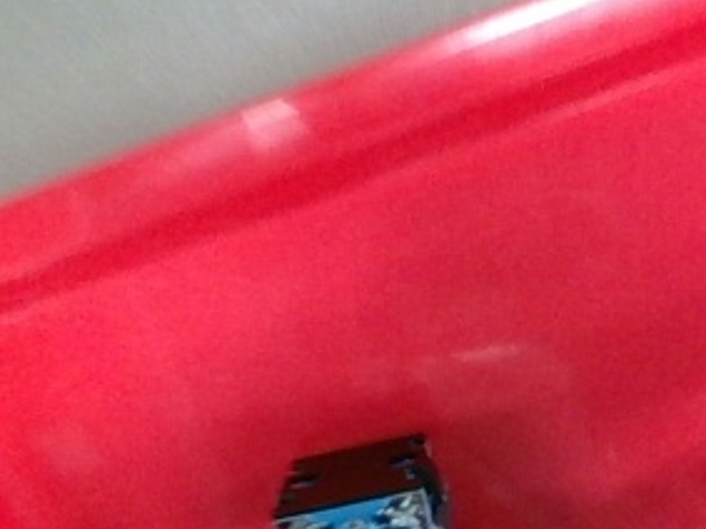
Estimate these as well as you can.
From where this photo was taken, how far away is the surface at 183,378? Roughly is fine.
23cm

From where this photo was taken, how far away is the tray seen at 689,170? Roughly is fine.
21cm

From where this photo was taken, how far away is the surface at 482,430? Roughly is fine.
23cm

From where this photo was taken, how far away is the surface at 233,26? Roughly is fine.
21cm

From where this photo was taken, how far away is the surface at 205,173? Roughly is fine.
19cm

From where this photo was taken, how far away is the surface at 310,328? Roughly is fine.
23cm

